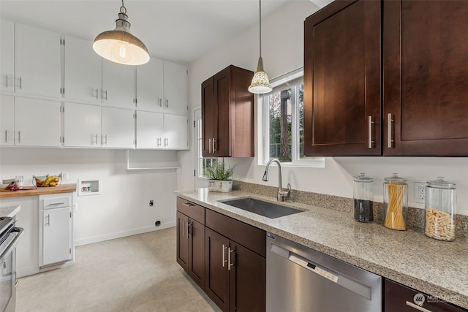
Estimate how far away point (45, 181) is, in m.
2.795
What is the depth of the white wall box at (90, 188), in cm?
334.2
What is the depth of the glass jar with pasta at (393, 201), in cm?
123.5
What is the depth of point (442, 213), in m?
1.091
